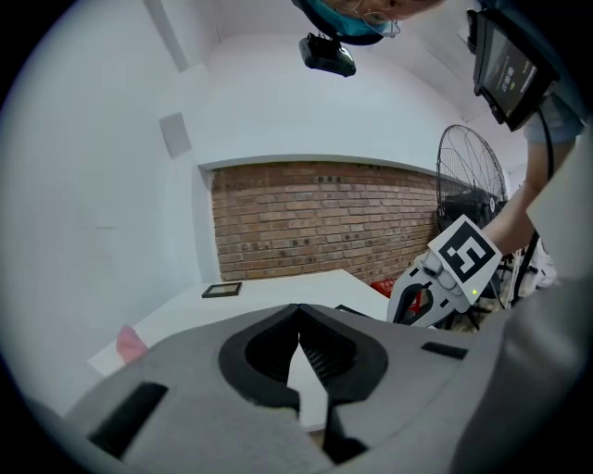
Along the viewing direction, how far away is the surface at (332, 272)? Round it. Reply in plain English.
The surface at (332, 272) sits about 68 cm away.
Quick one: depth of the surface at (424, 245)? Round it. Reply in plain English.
Around 105 cm.
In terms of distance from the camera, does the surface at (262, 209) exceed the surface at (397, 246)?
No.
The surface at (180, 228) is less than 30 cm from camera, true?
No.
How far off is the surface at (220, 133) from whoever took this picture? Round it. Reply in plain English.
Depth: 65 cm.
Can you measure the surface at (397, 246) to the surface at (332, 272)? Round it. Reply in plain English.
It's about 73 cm.
